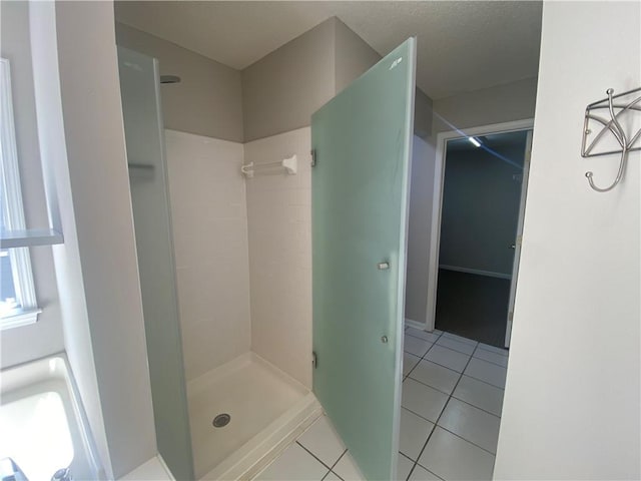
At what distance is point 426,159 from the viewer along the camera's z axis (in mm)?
2770

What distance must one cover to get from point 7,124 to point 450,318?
3976 mm

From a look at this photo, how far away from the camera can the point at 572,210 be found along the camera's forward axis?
84 cm

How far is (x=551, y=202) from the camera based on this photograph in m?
0.89

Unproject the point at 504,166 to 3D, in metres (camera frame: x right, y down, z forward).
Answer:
(3.44, -1.38, 4.84)

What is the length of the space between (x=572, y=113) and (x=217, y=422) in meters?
2.43

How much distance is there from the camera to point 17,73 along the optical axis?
1236mm

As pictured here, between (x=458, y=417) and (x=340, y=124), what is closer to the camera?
(x=340, y=124)

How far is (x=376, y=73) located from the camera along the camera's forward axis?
110 centimetres

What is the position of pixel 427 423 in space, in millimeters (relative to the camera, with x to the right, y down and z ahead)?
(700, 1200, 1697)

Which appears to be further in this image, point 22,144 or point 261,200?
point 261,200

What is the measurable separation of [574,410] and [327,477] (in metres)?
1.16

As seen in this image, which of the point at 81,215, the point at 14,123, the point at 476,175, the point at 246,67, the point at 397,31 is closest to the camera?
the point at 81,215

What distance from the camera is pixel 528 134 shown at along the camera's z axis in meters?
2.28

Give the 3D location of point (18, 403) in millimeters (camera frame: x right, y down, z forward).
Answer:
(-1316, 709, 1127)

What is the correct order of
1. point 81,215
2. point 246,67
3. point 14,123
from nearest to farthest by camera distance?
1. point 81,215
2. point 14,123
3. point 246,67

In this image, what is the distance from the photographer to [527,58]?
6.08 ft

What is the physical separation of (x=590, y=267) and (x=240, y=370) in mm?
2399

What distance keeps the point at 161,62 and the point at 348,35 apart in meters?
1.21

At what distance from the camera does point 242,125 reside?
7.18 ft

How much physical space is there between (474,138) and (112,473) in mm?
3475

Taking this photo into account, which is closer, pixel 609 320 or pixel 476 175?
pixel 609 320

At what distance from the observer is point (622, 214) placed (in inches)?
28.6
